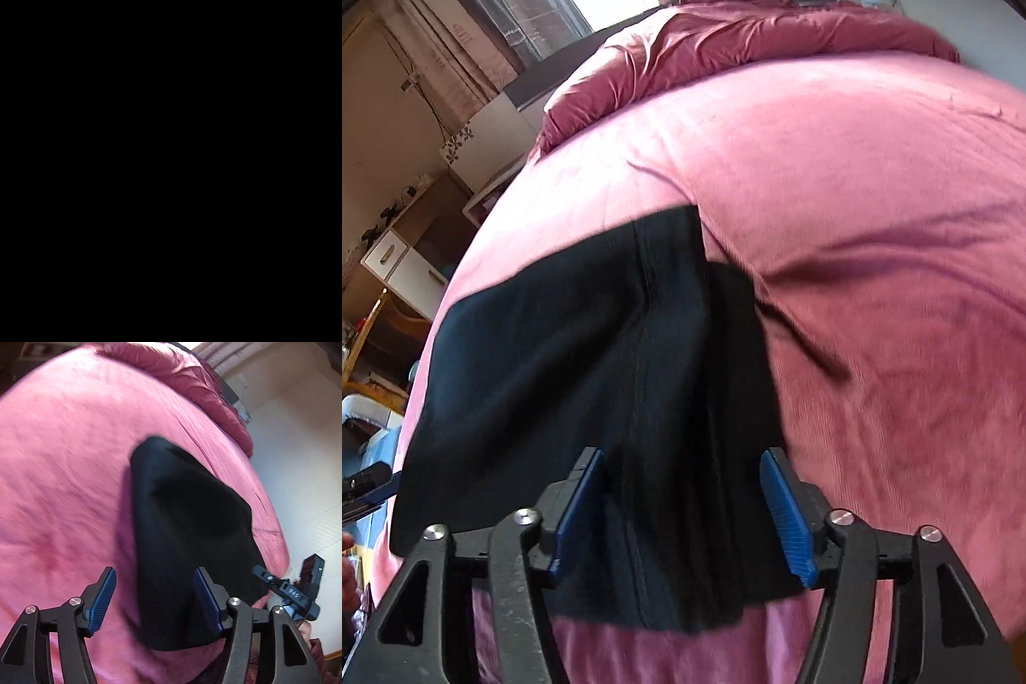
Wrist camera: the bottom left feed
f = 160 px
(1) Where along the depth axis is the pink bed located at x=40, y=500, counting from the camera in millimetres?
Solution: 128 millimetres
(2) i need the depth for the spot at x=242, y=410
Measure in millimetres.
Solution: 1871 millimetres
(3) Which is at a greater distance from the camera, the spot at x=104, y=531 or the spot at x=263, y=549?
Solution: The spot at x=263, y=549
